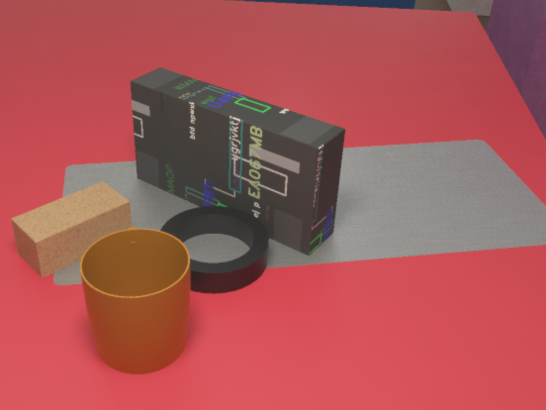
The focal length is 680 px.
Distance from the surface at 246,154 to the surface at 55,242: 7.6 inches
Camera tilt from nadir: 56 deg
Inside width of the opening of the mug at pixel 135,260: 3.2 inches
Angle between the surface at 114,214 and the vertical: 1 deg
